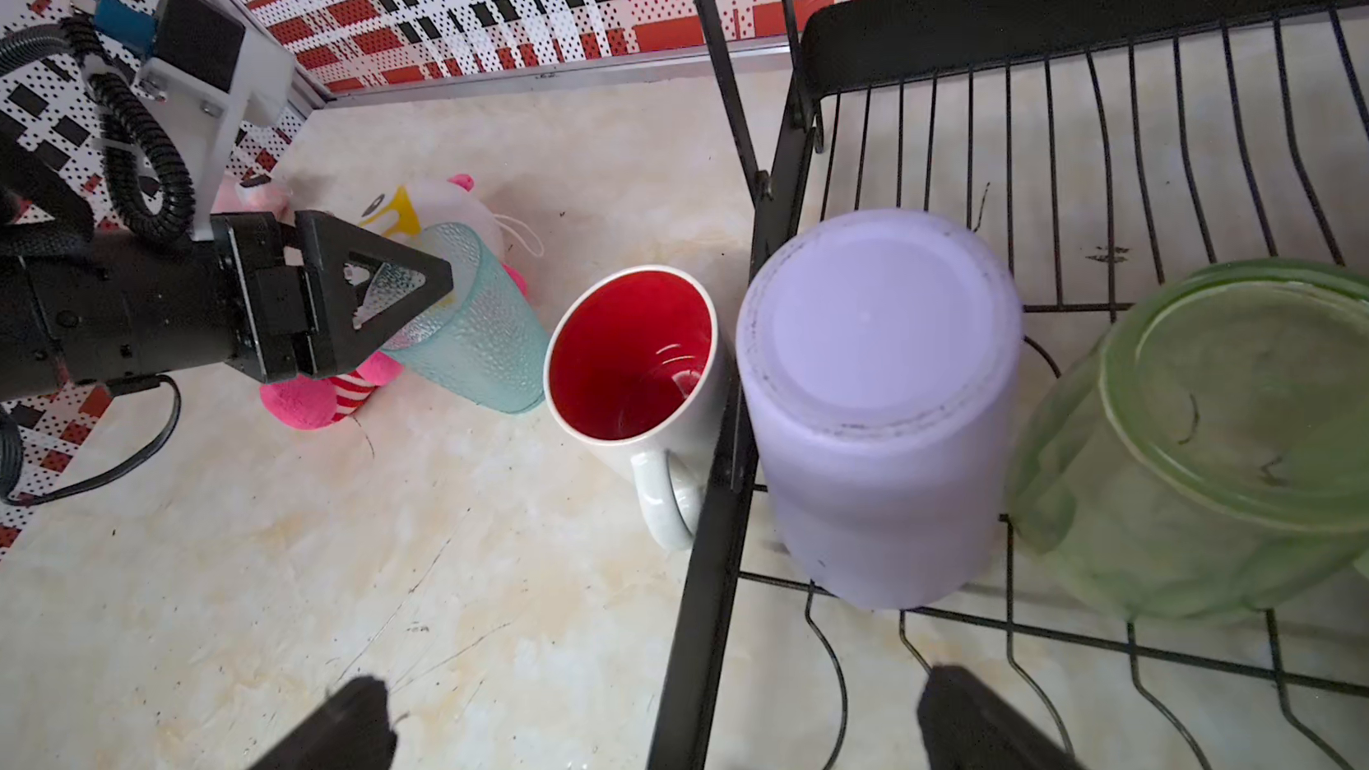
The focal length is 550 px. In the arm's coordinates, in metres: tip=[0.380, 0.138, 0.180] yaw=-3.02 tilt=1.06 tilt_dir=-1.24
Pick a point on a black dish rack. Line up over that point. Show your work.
Black dish rack: pixel (710, 605)
Spot straight below the gripper: (794, 753)
Error right in the picture ≈ -0.018 m
Error up in the picture ≈ 0.043 m
Picture right, in the arm's axes = (cos(yaw), sin(yaw)) = (cos(-3.02), sin(-3.02)) = (-0.993, -0.121)
Picture up, in the arm's axes = (-sin(yaw), cos(yaw)) = (0.121, -0.993)
Move = error right · picture right + error up · picture up = -0.018 · (-0.993, -0.121) + 0.043 · (0.121, -0.993) = (0.023, -0.041) m
New position = tip + move = (0.380, 0.138) + (0.023, -0.041) = (0.403, 0.097) m
Distance to move = √(0.023² + (-0.041)²) = 0.047 m
Lined up before the move (within 0.02 m)? 0.047 ≥ 0.02, so no
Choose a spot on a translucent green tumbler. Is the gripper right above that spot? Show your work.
Translucent green tumbler: pixel (1241, 450)
Spot straight below the gripper: (794, 753)
Error right in the picture ≈ 0.124 m
Error up in the picture ≈ 0.052 m
Picture right, in the arm's axes = (cos(yaw), sin(yaw)) = (cos(-3.02), sin(-3.02)) = (-0.993, -0.121)
Picture up, in the arm's axes = (-sin(yaw), cos(yaw)) = (0.121, -0.993)
Move = error right · picture right + error up · picture up = 0.124 · (-0.993, -0.121) + 0.052 · (0.121, -0.993) = (-0.117, -0.067) m
New position = tip + move = (0.380, 0.138) + (-0.117, -0.067) = (0.263, 0.071) m
Distance to move = √((-0.117)² + (-0.067)²) = 0.135 m
Lined up (within 0.02 m)? 0.135 ≥ 0.02, so no
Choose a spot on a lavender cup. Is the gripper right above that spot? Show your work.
Lavender cup: pixel (882, 407)
Spot straight below the gripper: (794, 753)
Error right in the picture ≈ 0.047 m
Error up in the picture ≈ 0.055 m
Picture right, in the arm's axes = (cos(yaw), sin(yaw)) = (cos(-3.02), sin(-3.02)) = (-0.993, -0.121)
Picture up, in the arm's axes = (-sin(yaw), cos(yaw)) = (0.121, -0.993)
Move = error right · picture right + error up · picture up = 0.047 · (-0.993, -0.121) + 0.055 · (0.121, -0.993) = (-0.040, -0.060) m
New position = tip + move = (0.380, 0.138) + (-0.040, -0.060) = (0.340, 0.078) m
Distance to move = √((-0.040)² + (-0.060)²) = 0.072 m
Lined up (within 0.02 m)? 0.072 ≥ 0.02, so no
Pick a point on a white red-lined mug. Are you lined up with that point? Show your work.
White red-lined mug: pixel (633, 375)
Spot straight below the gripper: (794, 753)
Error right in the picture ≈ -0.058 m
Error up in the picture ≈ 0.161 m
Picture right, in the arm's axes = (cos(yaw), sin(yaw)) = (cos(-3.02), sin(-3.02)) = (-0.993, -0.121)
Picture up, in the arm's axes = (-sin(yaw), cos(yaw)) = (0.121, -0.993)
Move = error right · picture right + error up · picture up = -0.058 · (-0.993, -0.121) + 0.161 · (0.121, -0.993) = (0.077, -0.153) m
New position = tip + move = (0.380, 0.138) + (0.077, -0.153) = (0.457, -0.015) m
Distance to move = √(0.077² + (-0.153)²) = 0.171 m
Lined up (within 0.02 m)? 0.171 ≥ 0.02, so no
